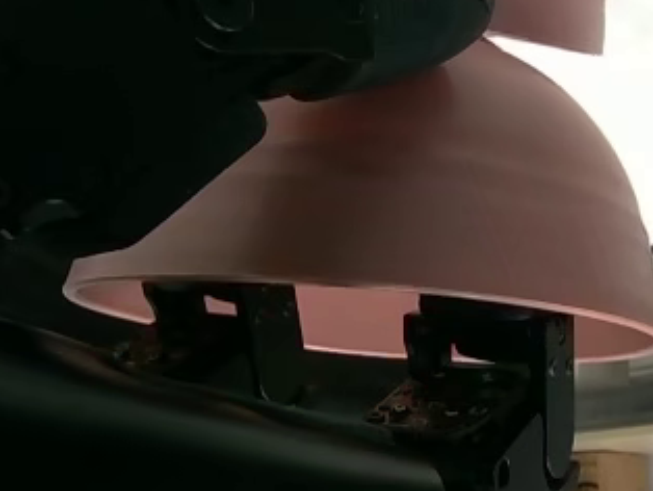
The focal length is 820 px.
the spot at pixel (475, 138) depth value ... 13.1 cm.
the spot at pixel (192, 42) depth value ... 9.1 cm.
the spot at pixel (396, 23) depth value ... 10.5 cm.
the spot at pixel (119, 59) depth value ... 8.7 cm.
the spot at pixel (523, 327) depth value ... 13.2 cm.
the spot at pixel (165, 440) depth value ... 7.3 cm.
